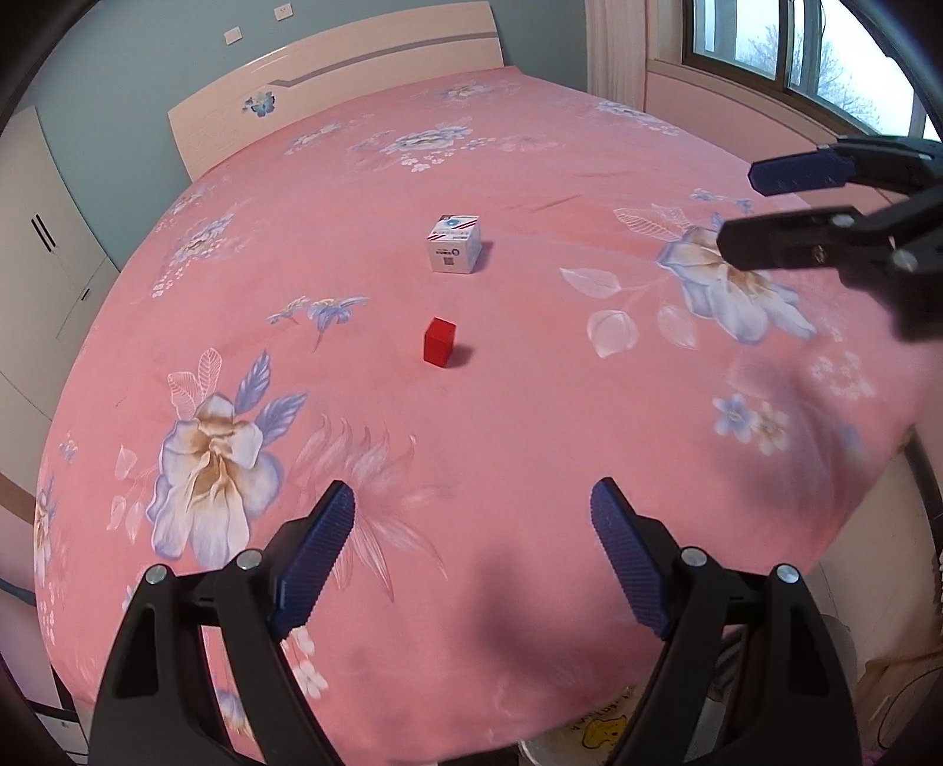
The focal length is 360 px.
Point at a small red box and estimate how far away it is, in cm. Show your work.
Location: (439, 340)
Edges: (431, 363), (446, 320)
Apparent size = √((446 − 431)² + (363 − 320)²) = 46 px
Actual size ≈ 3.8 cm
Depth = focal length × actual size / apparent size = 360 × 3.8 / 46 = 29.7 cm
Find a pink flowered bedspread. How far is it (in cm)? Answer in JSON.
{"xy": [530, 383], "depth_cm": 28.2}
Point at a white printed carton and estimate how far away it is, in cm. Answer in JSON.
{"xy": [452, 244], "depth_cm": 34.2}
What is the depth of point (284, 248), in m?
0.476
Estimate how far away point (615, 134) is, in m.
0.611
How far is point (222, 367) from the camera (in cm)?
34.3
